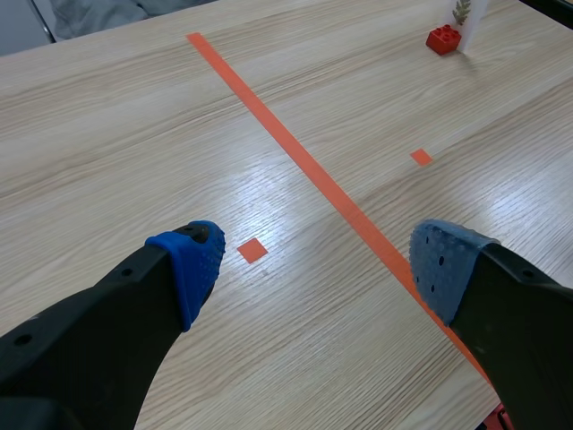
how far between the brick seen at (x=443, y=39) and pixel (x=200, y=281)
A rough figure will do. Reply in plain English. The actual distance between the brick seen at (x=443, y=39) and pixel (x=200, y=281) is close to 493 mm.
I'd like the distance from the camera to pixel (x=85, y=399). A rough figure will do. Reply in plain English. The distance between the camera and pixel (x=85, y=399) comes out to 71 mm.
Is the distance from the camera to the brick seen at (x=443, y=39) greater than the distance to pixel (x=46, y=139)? yep
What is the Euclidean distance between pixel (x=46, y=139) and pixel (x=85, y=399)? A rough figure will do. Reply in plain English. Straight-line distance, pixel (x=46, y=139) to pixel (x=85, y=399): 381 mm.
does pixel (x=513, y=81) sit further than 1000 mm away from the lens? nope
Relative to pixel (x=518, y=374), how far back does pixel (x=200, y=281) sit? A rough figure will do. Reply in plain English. From the camera, pixel (x=200, y=281) is more distant than pixel (x=518, y=374) by 29 mm.
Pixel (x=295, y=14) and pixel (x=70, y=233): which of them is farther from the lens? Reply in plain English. For pixel (x=295, y=14) versus pixel (x=70, y=233), the deeper object is pixel (x=295, y=14).
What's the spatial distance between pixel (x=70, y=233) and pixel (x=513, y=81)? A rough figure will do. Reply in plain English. Taking depth into account, pixel (x=70, y=233) and pixel (x=513, y=81) are 545 mm apart.
